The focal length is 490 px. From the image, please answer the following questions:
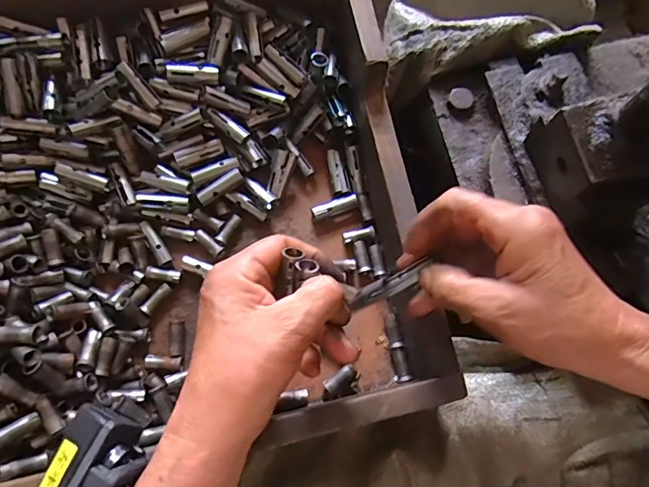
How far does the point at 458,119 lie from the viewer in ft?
1.26

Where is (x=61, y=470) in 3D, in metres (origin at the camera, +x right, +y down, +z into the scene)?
(-0.125, 0.108, 0.233)

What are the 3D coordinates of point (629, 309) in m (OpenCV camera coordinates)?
(0.156, 0.034, 0.250)

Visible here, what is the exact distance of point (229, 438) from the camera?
9.02 inches

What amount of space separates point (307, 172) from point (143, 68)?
5.61 inches

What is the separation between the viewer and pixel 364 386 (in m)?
0.35

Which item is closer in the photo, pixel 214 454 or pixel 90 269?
pixel 214 454

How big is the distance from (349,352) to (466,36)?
10.35 inches

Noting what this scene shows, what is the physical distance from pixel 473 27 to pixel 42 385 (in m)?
0.39

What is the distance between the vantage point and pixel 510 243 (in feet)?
0.80

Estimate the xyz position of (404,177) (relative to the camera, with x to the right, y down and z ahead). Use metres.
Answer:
(0.056, -0.046, 0.343)

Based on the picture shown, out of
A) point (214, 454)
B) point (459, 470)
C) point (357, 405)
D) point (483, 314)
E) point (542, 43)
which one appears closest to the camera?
point (214, 454)

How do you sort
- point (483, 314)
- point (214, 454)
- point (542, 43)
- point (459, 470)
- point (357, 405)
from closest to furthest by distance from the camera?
point (214, 454) < point (483, 314) < point (357, 405) < point (459, 470) < point (542, 43)

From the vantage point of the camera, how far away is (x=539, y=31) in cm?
38.5

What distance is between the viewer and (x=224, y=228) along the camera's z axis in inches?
14.48

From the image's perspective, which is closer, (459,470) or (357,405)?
(357,405)

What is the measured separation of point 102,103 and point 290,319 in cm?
21.5

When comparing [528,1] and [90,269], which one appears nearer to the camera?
[90,269]

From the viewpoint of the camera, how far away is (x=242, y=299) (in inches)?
9.88

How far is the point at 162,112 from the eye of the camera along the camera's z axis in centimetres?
36.8

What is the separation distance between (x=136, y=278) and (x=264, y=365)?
0.17 m

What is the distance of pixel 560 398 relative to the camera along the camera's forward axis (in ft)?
1.14

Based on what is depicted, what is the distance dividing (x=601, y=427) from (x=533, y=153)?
20.0 cm
